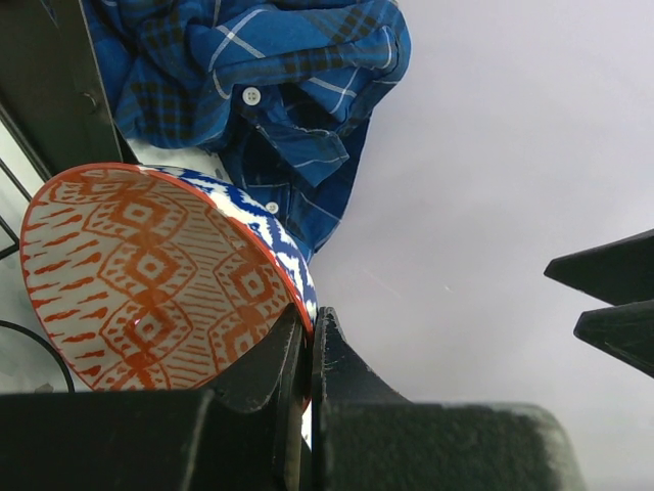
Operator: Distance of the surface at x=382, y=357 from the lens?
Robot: 55.9 cm
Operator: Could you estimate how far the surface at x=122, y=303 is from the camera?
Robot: 16.1 cm
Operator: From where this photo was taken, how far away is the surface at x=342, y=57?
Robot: 25.1 cm
